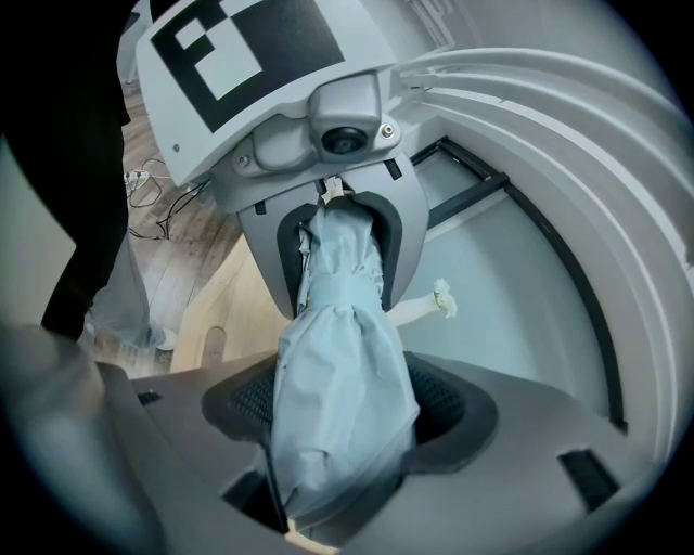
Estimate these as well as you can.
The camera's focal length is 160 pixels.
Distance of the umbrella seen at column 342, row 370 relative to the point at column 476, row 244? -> Around 126.4 cm.
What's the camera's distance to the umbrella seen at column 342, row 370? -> About 6.6 cm.
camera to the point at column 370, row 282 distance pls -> Looks like 10.9 cm.
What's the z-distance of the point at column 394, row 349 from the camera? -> Its depth is about 7.5 cm.
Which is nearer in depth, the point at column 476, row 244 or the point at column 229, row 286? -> the point at column 229, row 286
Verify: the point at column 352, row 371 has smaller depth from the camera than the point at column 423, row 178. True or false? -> true
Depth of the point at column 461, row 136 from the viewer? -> About 105.6 cm.
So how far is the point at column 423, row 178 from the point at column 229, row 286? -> About 180.0 cm.
